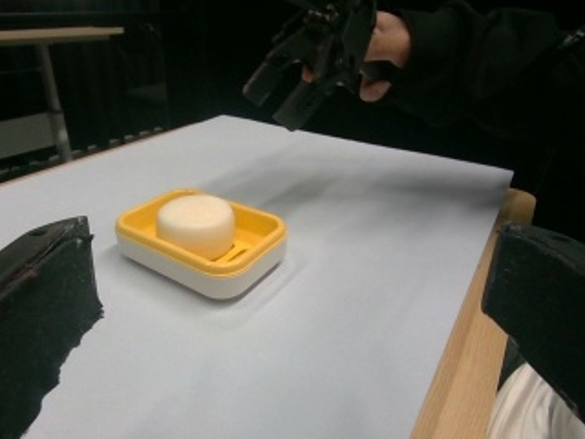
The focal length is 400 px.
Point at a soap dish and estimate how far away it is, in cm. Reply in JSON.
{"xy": [222, 278], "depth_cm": 28.1}
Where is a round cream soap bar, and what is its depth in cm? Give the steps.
Position in the image: (196, 222)
Opposite edges: (162, 206), (233, 236)
Span in the image = √((233 - 162)² + (236 - 206)²) = 77 px
True span ≈ 6.3 cm
Depth = focal length · true span / span in the image = 400 · 6.3 / 77 = 32.7 cm
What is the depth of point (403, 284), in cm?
32.1
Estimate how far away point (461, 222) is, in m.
0.41
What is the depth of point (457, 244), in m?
0.38
